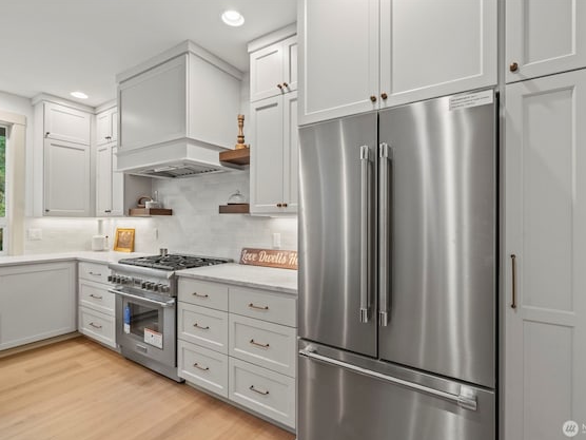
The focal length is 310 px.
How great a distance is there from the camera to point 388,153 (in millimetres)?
1380

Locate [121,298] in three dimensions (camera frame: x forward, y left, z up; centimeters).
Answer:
(291, 155, -71)

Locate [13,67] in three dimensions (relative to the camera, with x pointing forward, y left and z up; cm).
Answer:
(296, 255, 139)

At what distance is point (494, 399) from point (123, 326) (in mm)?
2887

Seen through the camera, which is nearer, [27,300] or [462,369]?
[462,369]

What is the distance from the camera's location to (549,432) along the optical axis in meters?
1.09

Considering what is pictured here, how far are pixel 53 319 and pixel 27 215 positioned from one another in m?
1.23

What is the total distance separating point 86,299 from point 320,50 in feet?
11.2

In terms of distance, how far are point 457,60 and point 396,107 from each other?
0.94ft

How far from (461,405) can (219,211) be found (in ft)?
6.90

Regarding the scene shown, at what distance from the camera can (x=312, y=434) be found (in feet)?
5.35

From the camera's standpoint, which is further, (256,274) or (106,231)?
(106,231)

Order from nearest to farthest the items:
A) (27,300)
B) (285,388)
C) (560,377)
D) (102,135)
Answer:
1. (560,377)
2. (285,388)
3. (27,300)
4. (102,135)

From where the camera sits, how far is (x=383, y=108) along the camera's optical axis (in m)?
1.44

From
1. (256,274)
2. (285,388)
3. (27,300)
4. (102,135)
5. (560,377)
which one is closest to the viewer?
(560,377)

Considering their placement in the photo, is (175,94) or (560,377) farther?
(175,94)

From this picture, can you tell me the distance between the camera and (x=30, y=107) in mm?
3729

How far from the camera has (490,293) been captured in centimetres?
117

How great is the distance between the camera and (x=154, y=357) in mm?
2608

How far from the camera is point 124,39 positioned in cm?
249

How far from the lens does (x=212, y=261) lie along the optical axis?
2.93 m

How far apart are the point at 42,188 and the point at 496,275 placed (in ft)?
14.2

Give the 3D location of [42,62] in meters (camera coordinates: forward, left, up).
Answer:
(2.87, 2.21, 1.39)
